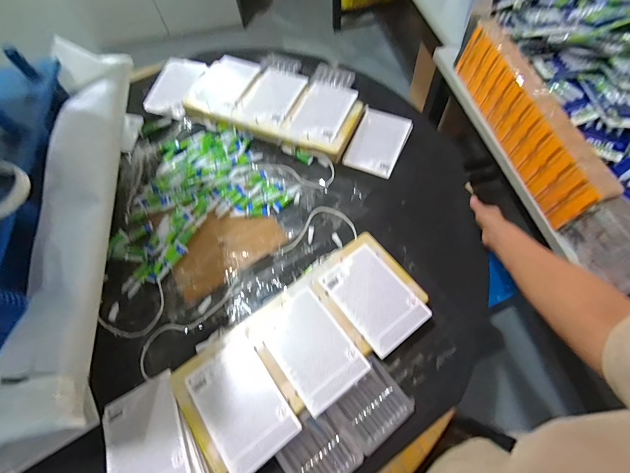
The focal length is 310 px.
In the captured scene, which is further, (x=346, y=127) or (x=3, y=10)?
(x=3, y=10)

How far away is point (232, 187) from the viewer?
2.244 ft

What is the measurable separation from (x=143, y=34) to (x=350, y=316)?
2.567 meters

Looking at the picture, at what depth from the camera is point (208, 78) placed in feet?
2.689

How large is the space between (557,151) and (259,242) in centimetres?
59.4

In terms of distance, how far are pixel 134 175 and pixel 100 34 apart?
2.059 meters

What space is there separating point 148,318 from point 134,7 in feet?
7.756

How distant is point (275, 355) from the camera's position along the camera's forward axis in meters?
0.506

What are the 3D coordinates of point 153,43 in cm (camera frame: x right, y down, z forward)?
(-114.6, -137.2, 222.7)

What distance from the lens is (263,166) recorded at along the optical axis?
72.5 centimetres

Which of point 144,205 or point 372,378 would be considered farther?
point 144,205

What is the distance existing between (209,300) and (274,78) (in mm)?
591

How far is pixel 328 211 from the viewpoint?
2.197 feet

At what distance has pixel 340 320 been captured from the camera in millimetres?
530

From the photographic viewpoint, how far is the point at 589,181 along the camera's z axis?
534 mm

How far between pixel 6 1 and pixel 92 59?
6.398 feet

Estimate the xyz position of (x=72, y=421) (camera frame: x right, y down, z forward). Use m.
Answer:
(-0.301, 0.230, 0.389)

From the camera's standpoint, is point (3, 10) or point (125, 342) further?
point (3, 10)

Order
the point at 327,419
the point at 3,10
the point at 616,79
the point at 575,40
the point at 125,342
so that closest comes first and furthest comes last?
the point at 327,419
the point at 125,342
the point at 616,79
the point at 575,40
the point at 3,10

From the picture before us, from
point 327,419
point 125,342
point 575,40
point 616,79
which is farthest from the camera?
point 575,40

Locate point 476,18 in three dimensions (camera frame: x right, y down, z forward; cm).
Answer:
(39.2, -52.8, 75.9)

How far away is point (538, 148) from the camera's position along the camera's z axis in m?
0.623

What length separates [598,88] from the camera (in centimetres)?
64.3
